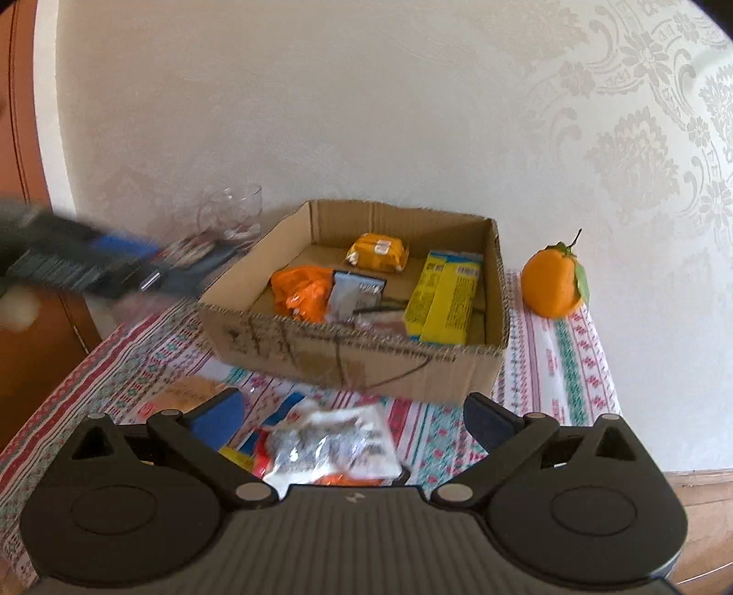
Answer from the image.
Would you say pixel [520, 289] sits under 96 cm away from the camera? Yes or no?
Yes.
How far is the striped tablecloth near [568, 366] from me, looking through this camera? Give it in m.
0.296 m.
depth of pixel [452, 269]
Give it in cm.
37.5 cm.
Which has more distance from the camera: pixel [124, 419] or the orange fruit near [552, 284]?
The orange fruit near [552, 284].
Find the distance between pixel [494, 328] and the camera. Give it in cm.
26.7 cm.
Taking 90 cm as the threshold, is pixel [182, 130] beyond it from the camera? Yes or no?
No.
